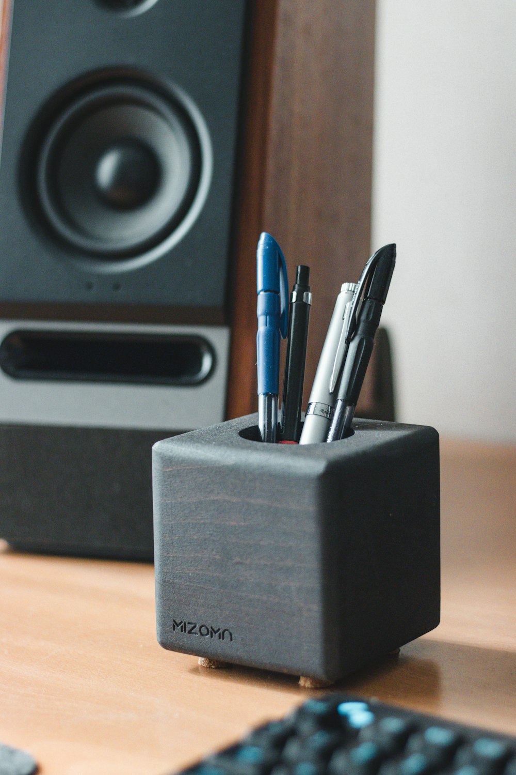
**Question:** What's the depth of the white pen seen at column 324, row 374 in this frame?
**Answer:** ~52.3 centimetres.

**Question:** Depth-wise, the spot at column 133, row 65 or the blue pen seen at column 270, row 329: which comes first?
**Answer:** The blue pen seen at column 270, row 329.

**Question:** Let me know the depth of the black pen seen at column 362, row 336.
**Answer:** ~51.1 centimetres.

